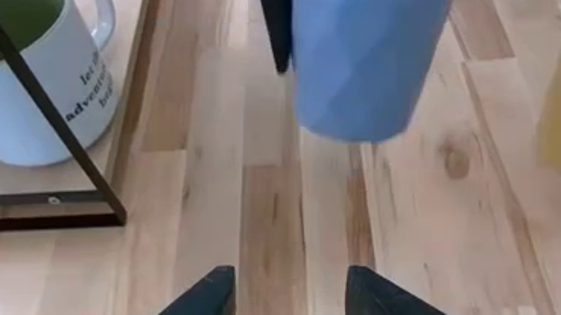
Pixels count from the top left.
<question>Which has the larger distance to the camera, the blue-grey coffee mug at x=373, y=31 or point x=19, y=248?</question>
<answer>point x=19, y=248</answer>
<question>How far is point x=376, y=235 from me, looking through this camera? I need it in metres. Number only.</question>
<answer>0.325</answer>
<question>Does point x=431, y=125 appear deeper in the image than point x=78, y=92?</question>
<answer>Yes.</answer>
<question>How far is point x=432, y=169 from where the picture was taken? I need it in metres. Number only.</question>
<answer>0.354</answer>
<question>Give the depth of point x=446, y=9 relative to the camera. I need it in metres. Number only.</question>
<answer>0.255</answer>
<question>Tell me how far into the scene point x=464, y=114 sits, measured from the camera. I need it in metres. Number only.</question>
<answer>0.382</answer>
<question>Estimate the real-world distance between the blue-grey coffee mug at x=373, y=31 and point x=19, y=248. I need it in metres. Number only.</question>
<answer>0.280</answer>
